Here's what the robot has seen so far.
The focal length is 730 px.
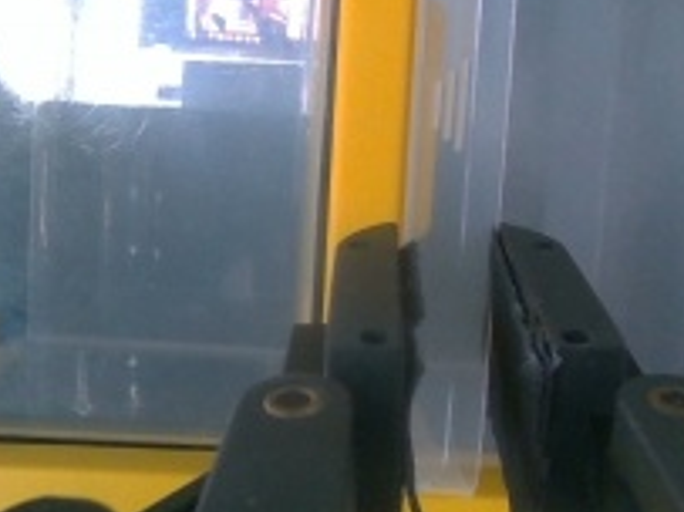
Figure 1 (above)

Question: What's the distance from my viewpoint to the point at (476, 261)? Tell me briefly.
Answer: Looks like 95mm.

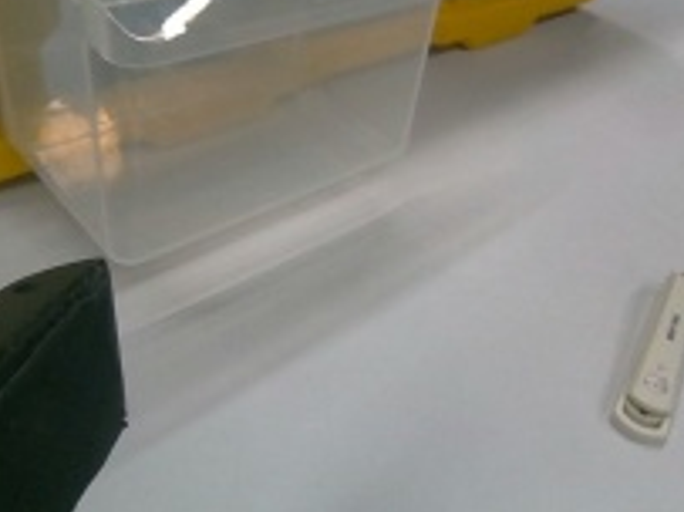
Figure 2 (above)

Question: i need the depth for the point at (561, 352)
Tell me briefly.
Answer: Close to 233mm.

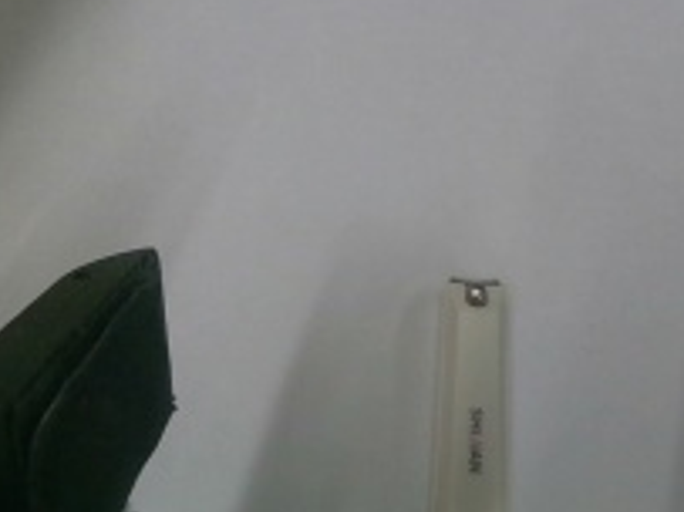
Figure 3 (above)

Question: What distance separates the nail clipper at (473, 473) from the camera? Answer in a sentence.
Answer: The camera is 139mm from the nail clipper at (473, 473).

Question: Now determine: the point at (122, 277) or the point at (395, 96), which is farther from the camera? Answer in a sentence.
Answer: The more distant is the point at (395, 96).

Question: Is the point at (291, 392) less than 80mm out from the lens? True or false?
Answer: false

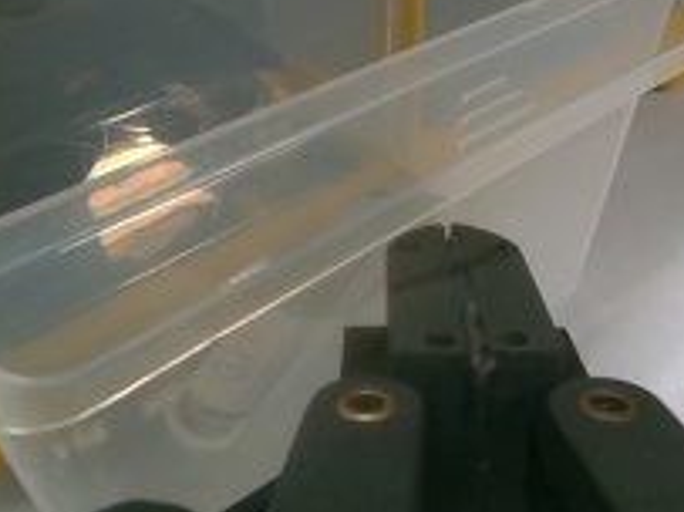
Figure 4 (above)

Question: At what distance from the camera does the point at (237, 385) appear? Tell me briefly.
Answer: 98mm or so.

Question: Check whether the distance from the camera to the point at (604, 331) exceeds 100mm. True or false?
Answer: true

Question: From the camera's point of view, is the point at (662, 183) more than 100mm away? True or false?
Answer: true

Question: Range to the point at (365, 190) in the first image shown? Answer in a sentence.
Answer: Its depth is about 98mm.

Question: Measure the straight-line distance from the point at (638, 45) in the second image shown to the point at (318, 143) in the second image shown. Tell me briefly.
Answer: Around 287mm, point to point.

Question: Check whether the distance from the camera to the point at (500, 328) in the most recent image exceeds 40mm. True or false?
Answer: true

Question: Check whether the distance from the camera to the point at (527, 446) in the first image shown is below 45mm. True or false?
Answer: false

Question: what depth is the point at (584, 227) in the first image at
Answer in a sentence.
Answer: The camera is 112mm from the point at (584, 227) in the first image.

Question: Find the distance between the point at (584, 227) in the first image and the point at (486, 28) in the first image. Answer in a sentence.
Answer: That's roughly 37mm.

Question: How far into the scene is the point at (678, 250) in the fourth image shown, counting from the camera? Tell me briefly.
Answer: 209mm from the camera.

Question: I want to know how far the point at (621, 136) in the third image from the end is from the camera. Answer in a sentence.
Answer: The depth is 343mm.

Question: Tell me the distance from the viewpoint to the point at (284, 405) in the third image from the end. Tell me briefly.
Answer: Close to 205mm.

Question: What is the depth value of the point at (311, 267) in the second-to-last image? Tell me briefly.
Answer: Around 164mm.

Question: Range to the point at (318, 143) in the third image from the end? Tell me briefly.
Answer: Close to 230mm.

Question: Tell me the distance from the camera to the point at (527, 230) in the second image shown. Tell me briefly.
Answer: Roughly 278mm from the viewpoint.

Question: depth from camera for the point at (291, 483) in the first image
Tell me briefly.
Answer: Roughly 61mm.

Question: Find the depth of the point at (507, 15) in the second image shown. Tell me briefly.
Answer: Close to 398mm.

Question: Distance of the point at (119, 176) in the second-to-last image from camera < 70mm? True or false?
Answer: false

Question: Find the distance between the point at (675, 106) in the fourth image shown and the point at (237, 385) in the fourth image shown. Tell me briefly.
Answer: Best guess: 228mm.

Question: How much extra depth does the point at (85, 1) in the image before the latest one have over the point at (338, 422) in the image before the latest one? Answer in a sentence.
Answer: The gap is 42mm.

